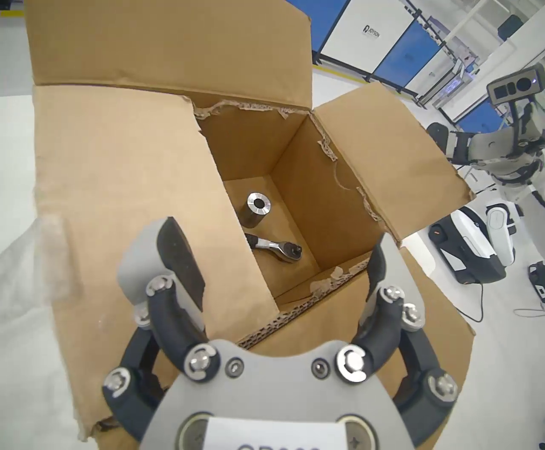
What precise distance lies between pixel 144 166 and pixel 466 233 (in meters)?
2.23

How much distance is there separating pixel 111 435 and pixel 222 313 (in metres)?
0.07

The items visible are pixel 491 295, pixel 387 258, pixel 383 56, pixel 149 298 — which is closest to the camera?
pixel 149 298

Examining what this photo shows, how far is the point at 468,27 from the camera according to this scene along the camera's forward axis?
11.762 feet

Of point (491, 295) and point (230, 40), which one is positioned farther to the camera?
point (491, 295)

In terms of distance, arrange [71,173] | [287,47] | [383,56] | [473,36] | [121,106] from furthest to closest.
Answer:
1. [473,36]
2. [383,56]
3. [287,47]
4. [121,106]
5. [71,173]

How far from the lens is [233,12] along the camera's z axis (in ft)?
0.69

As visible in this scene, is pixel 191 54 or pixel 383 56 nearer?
pixel 191 54

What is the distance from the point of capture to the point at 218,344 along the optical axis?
0.209 ft

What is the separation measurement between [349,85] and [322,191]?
309.5cm

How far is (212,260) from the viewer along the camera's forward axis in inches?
5.53

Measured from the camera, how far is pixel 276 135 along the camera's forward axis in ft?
1.05

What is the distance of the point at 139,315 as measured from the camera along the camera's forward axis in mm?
78

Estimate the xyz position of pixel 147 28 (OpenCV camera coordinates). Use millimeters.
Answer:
(-116, -176, 167)

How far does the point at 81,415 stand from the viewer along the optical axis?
0.269 feet

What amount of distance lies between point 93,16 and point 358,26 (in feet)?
10.62

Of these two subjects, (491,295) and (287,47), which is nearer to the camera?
(287,47)

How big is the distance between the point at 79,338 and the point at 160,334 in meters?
0.07

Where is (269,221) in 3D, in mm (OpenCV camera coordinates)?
(-14, -6, 371)

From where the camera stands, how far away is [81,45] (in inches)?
5.64

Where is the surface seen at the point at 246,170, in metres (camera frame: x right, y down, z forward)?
(-0.055, -0.099, 0.367)

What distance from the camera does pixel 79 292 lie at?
101mm

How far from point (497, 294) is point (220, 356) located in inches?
125.30
